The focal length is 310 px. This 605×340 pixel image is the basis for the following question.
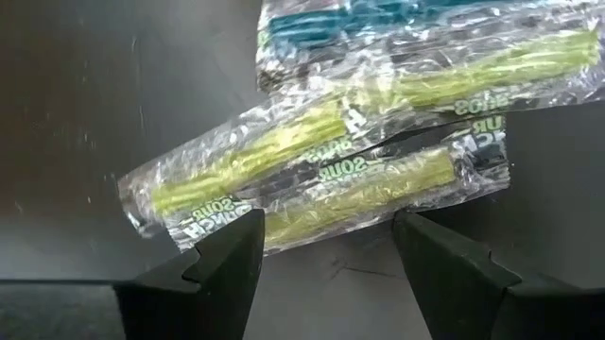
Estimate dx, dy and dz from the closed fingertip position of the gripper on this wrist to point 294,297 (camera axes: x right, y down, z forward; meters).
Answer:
(-0.014, 0.027, 0.003)

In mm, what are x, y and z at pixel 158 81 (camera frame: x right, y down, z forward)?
(-53, -33, 111)

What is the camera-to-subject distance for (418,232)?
9.0 centimetres

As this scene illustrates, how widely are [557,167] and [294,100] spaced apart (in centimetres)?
8.1

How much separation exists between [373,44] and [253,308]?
102 mm

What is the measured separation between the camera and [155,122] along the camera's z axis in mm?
113

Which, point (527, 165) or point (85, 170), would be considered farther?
point (85, 170)

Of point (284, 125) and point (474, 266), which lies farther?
point (284, 125)

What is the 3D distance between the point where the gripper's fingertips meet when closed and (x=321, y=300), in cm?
2.8

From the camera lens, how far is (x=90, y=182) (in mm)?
123

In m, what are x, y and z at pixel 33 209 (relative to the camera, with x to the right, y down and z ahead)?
(-0.117, 0.016, 0.131)

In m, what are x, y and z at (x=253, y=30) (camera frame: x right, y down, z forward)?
(-0.017, -0.047, 0.101)

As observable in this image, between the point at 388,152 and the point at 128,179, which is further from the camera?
the point at 128,179

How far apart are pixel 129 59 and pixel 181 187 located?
52mm

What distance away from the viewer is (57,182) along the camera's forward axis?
126mm

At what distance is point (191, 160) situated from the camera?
0.11m

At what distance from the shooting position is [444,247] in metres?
0.08

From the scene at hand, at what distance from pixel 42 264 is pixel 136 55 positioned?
0.338 ft

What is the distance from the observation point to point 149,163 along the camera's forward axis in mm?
115

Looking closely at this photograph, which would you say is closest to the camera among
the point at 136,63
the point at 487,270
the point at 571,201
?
the point at 487,270

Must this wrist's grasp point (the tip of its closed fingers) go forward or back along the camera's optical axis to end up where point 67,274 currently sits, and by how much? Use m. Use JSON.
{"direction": "forward", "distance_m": 0.023}

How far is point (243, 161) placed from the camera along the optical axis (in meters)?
0.10

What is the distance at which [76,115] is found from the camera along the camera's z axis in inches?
4.70

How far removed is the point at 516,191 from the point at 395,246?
40 millimetres

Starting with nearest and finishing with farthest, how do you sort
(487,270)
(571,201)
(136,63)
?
(487,270)
(571,201)
(136,63)

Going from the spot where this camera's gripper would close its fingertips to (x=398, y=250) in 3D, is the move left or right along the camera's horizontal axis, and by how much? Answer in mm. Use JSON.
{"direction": "right", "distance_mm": 21}
